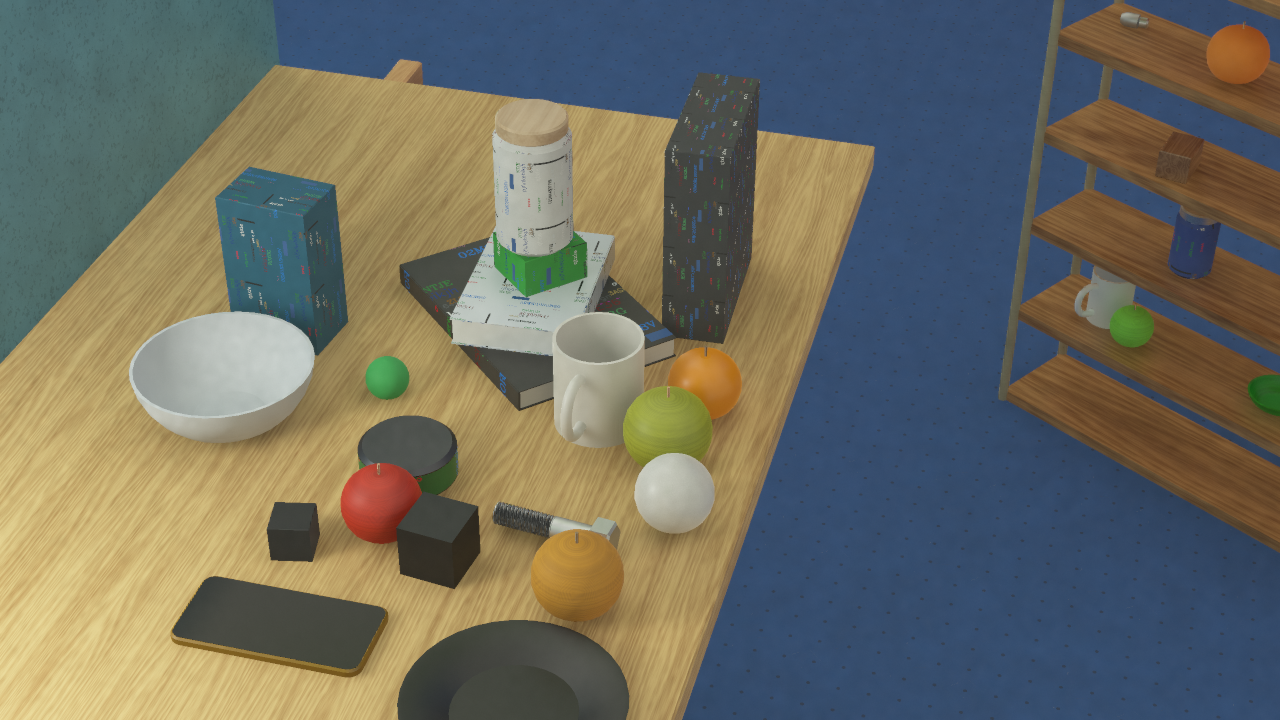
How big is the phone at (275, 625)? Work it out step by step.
Real size ≈ 15.7 cm
Edge pixels: (185, 608), (375, 644)
Size in pixels = sqrt((375 - 185)^2 + (644 - 608)^2) = 193 px
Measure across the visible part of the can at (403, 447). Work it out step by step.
Real size ≈ 8.8 cm
Edge pixels: (365, 433), (458, 467)
Size in pixels = sqrt((458 - 365)^2 + (467 - 433)^2) = 99 px
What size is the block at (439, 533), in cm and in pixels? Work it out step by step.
Real size ≈ 6.9 cm
Edge pixels: (427, 581), (449, 498)
Size in pixels = sqrt((449 - 427)^2 + (581 - 498)^2) = 86 px
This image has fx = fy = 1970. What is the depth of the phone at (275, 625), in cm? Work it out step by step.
Depth = focal length * real size / size in pixels = 1970 * 15.7 / 193 = 160.3 cm
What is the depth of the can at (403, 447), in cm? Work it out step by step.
Depth = focal length * real size / size in pixels = 1970 * 8.8 / 99 = 175.1 cm
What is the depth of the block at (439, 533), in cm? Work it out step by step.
Depth = focal length * real size / size in pixels = 1970 * 6.9 / 86 = 158.1 cm
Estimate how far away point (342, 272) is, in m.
1.854
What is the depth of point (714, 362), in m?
1.738
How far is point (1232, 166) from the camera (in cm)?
275.5
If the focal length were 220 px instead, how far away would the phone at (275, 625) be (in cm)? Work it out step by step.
Depth = focal length * real size / size in pixels = 220 * 15.7 / 193 = 17.9 cm
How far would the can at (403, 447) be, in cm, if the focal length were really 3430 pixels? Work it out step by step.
Depth = focal length * real size / size in pixels = 3430 * 8.8 / 99 = 304.9 cm
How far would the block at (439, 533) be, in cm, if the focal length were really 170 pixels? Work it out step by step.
Depth = focal length * real size / size in pixels = 170 * 6.9 / 86 = 13.6 cm
